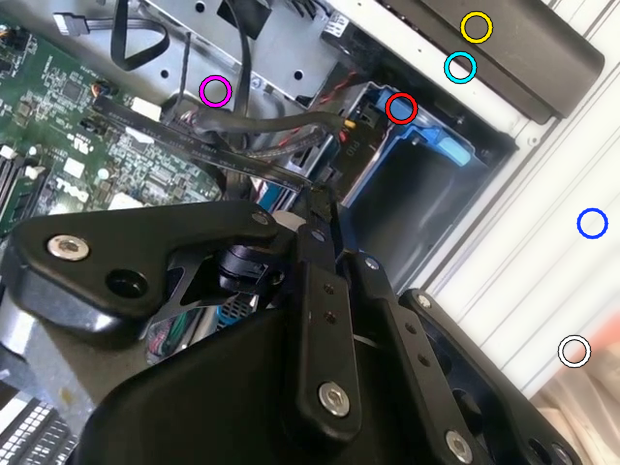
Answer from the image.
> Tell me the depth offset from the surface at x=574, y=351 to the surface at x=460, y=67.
approximately -0.261 m
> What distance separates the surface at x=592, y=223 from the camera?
approximately 0.358 m
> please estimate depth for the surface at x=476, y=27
approximately 0.142 m
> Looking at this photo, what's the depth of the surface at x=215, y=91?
approximately 0.296 m
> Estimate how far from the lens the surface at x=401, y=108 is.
approximately 0.160 m
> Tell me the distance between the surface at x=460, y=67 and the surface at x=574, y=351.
approximately 0.396 m
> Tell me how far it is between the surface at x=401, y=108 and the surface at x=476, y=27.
approximately 0.039 m
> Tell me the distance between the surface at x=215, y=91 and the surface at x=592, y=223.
approximately 0.360 m
